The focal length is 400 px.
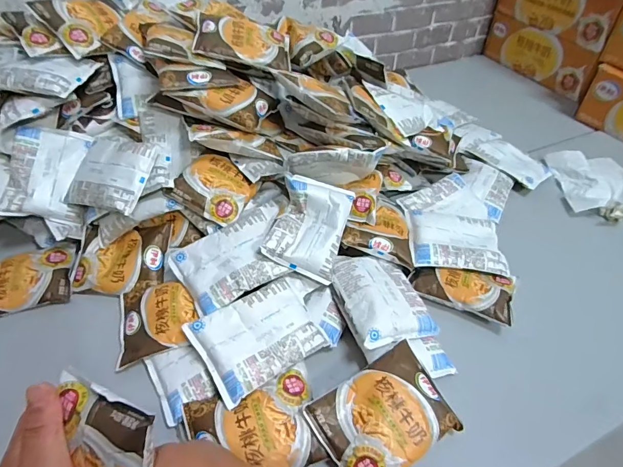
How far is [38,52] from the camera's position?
50.9 centimetres

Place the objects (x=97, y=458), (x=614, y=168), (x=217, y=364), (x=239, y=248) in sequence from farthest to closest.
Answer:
(x=614, y=168) → (x=239, y=248) → (x=217, y=364) → (x=97, y=458)

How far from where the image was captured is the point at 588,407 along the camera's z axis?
1.720ft

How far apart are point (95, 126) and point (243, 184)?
0.238 metres

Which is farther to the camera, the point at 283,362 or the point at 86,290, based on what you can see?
the point at 86,290

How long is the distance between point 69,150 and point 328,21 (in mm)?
585

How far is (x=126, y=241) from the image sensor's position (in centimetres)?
52.3

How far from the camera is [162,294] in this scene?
0.465 m

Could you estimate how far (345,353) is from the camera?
0.454m

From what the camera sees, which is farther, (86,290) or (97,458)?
(86,290)

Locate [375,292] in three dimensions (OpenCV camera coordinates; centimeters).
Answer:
(7.2, 6.6, 45.2)

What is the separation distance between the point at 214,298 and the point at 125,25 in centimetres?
41.6

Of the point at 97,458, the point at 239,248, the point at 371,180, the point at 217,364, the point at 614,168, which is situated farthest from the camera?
the point at 614,168

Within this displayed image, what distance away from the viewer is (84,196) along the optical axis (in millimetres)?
498

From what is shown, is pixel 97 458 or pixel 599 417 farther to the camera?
pixel 599 417

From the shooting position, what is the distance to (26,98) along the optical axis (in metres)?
0.511

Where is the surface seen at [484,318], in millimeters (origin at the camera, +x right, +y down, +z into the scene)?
(206, 102, 481)

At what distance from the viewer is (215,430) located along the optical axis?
0.374 metres

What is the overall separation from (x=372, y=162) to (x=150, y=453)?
0.379 metres

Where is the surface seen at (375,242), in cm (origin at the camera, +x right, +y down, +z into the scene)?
(7.9, 1.2, 49.4)

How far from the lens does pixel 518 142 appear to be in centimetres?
106.1

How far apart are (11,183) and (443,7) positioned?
952 millimetres

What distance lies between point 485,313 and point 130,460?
1.268ft
